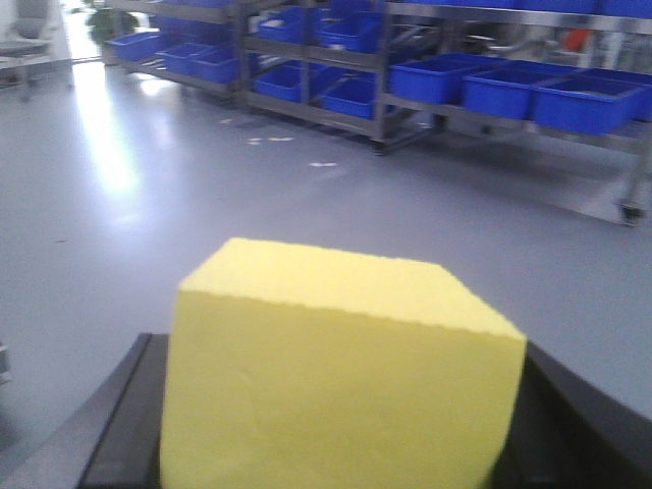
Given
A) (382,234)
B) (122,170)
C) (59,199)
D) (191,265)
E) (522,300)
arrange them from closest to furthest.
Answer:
1. (522,300)
2. (191,265)
3. (382,234)
4. (59,199)
5. (122,170)

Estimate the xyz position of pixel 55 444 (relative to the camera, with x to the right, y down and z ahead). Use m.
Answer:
(-0.041, 0.033, 0.076)

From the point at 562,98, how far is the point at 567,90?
435 millimetres

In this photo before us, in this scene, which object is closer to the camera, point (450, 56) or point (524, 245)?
point (524, 245)

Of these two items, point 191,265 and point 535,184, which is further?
point 535,184

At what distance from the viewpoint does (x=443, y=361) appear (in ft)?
0.26

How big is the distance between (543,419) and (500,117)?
259.0 centimetres

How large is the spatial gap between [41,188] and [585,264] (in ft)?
8.87

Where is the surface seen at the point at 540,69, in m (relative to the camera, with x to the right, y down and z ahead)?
(1.175, -0.865, 2.821)

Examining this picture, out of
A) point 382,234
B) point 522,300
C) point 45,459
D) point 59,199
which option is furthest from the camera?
point 59,199

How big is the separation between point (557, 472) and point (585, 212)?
8.685 ft

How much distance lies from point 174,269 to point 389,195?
1.17 m

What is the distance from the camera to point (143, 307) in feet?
6.01

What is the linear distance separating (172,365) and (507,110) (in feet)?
8.50

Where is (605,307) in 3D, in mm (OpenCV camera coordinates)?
(972, 288, 1782)

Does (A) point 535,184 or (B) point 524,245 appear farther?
(A) point 535,184

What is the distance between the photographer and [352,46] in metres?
3.10

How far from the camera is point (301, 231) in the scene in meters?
2.31

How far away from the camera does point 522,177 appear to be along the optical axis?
9.295 feet

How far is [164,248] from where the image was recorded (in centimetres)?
220.0

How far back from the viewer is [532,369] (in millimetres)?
98

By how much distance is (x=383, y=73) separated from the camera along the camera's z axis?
293.7cm

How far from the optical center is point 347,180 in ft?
9.24
